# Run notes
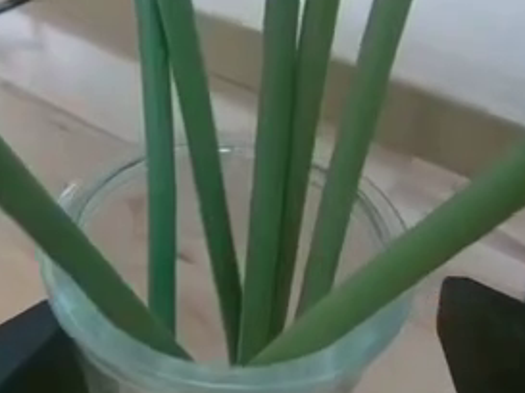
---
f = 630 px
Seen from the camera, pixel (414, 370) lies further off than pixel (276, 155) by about 15.4 cm.
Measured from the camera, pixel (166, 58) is 8.4 cm away.
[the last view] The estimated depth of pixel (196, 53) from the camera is 8.3 cm.
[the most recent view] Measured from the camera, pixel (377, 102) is 7.7 cm away.
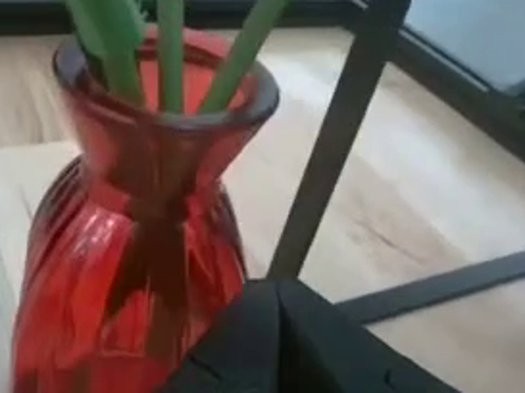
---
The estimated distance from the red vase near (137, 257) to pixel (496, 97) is 29.4 cm.
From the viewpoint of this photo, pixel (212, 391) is 6.5 cm away.
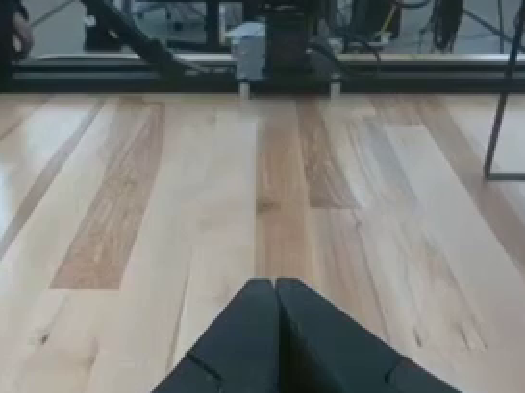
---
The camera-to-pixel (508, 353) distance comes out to 35.5 cm.
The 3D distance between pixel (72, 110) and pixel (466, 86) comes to 46.4 cm.
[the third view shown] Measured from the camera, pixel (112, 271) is 41.5 cm away.
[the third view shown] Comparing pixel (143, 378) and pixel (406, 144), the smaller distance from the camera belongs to pixel (143, 378).
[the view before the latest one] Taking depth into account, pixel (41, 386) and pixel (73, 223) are 3.2 cm apart.
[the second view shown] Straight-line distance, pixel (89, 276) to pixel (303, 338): 4.6 cm.
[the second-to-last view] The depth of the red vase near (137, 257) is 10.9 cm.
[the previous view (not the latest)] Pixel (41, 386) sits 11.5 cm from the camera.
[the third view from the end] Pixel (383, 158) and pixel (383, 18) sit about 26.5 cm from each other.
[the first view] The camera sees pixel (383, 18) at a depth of 7.3 cm.
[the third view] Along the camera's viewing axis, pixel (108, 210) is 49.2 cm out.
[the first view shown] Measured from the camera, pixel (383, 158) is 33.4 cm away.
